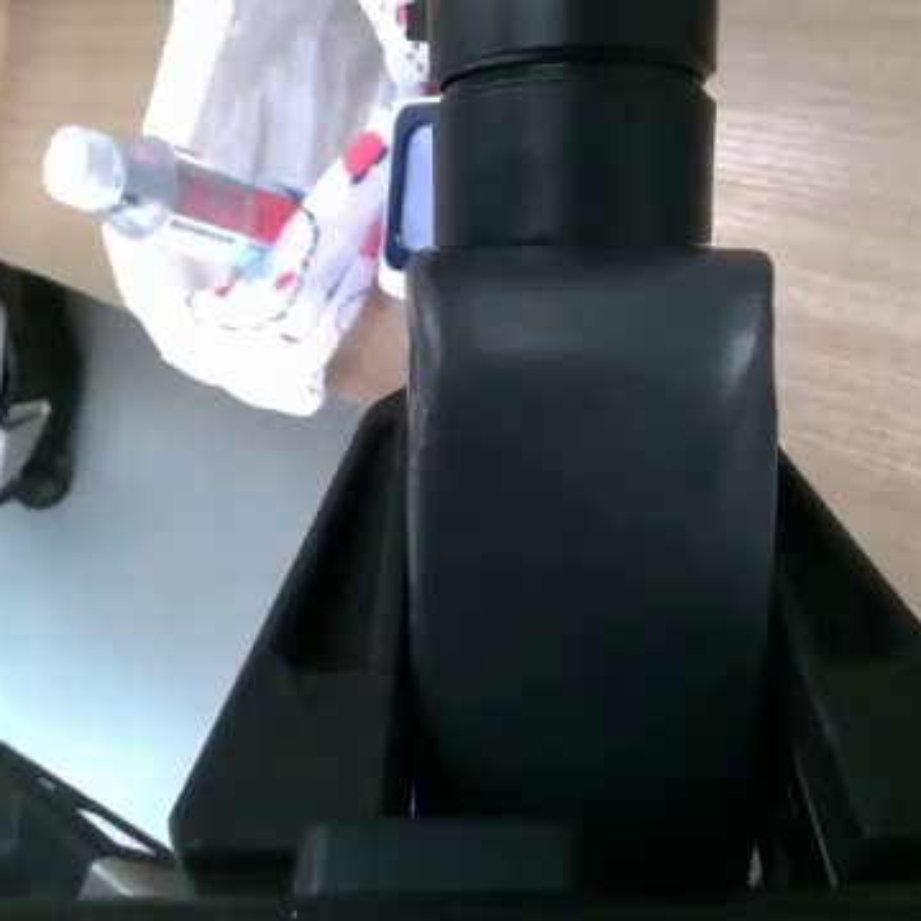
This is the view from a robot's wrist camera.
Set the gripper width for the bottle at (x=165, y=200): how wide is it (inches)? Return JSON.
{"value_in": 2.0}
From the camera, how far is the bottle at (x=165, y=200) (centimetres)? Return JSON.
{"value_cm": 44.2}
